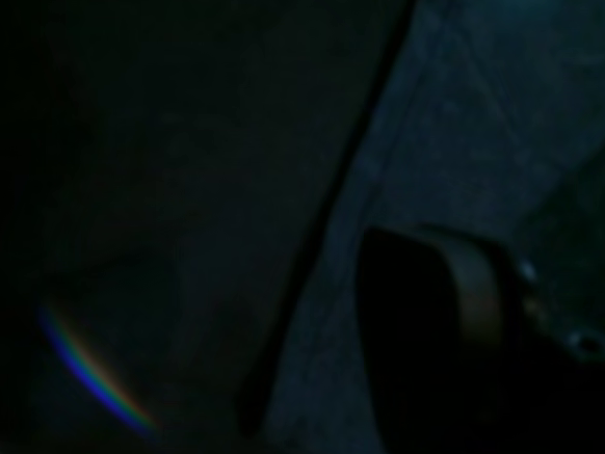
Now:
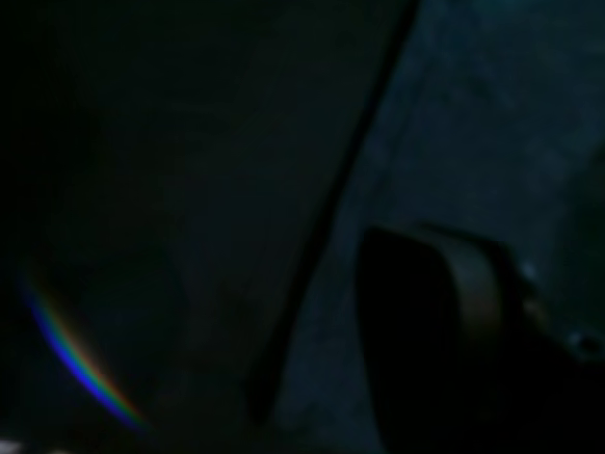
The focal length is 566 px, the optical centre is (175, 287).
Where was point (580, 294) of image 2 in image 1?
[570, 306]
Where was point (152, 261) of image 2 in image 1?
[141, 271]
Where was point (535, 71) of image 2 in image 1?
[526, 83]
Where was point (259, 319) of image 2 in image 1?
[250, 331]
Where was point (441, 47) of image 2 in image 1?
[433, 58]
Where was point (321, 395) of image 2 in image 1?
[313, 408]
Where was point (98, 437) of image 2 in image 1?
[84, 452]
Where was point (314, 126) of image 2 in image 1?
[306, 136]
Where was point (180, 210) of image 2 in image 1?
[170, 219]
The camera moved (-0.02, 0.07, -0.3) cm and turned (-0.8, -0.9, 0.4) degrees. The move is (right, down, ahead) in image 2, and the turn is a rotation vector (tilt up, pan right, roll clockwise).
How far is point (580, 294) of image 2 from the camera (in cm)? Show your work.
In image 1: (570, 306)
Lens distortion: small
With the camera's turn undone = (570, 306) rotated by (0.8, 0.9, -0.4) degrees = (583, 295)
Disparity in x = 583 − 580 = 3 px, too small to triangulate
Estimated depth ≈ 27.3 cm
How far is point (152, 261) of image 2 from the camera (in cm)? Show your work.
In image 1: (141, 271)
Lens distortion: small
With the camera's turn undone = (141, 271) rotated by (0.8, 0.9, -0.4) degrees = (150, 263)
Disparity in x = 150 − 152 = -2 px, too small to triangulate
Estimated depth ≈ 14.7 cm
